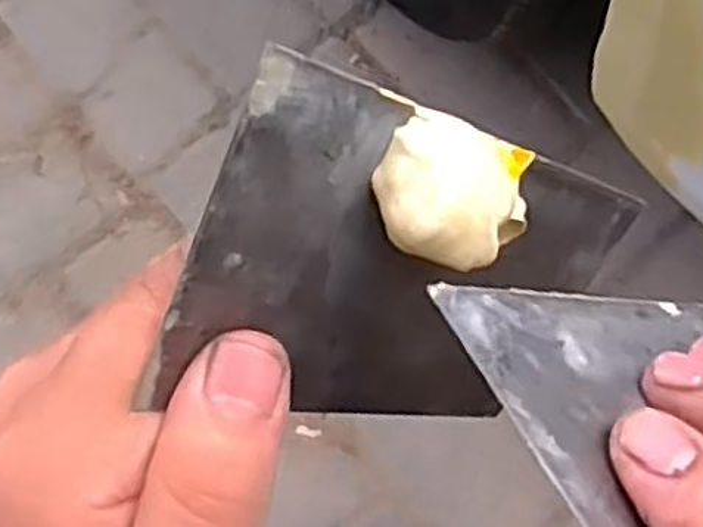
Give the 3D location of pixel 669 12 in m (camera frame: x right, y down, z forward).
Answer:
(0.128, -0.101, 0.392)

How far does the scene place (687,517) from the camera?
0.15 meters

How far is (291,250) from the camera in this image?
19.0 centimetres

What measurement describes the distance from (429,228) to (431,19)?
468mm

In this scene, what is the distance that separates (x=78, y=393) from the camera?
0.18m

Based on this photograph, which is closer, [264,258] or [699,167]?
[264,258]

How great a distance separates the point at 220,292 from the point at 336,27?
2.111ft

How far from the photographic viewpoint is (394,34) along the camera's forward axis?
0.80 meters

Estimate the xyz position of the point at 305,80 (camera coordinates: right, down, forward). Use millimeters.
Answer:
(-8, -31, 166)

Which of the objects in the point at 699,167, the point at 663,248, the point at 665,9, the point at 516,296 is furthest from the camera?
the point at 663,248

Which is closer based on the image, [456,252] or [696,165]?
[456,252]

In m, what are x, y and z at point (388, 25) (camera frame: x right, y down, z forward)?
(0.030, -0.194, 0.800)

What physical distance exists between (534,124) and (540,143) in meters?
0.02

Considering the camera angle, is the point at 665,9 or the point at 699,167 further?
the point at 699,167

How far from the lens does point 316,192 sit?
0.18m

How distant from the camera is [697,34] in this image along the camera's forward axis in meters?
0.38

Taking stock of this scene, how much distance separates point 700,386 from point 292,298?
7.9 centimetres

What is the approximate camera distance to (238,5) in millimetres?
797

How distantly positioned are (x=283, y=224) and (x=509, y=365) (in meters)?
0.05

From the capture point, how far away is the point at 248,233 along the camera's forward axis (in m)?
0.18

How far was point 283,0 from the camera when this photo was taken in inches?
31.14

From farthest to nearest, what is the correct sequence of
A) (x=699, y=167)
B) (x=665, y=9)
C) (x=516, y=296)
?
(x=699, y=167) → (x=665, y=9) → (x=516, y=296)
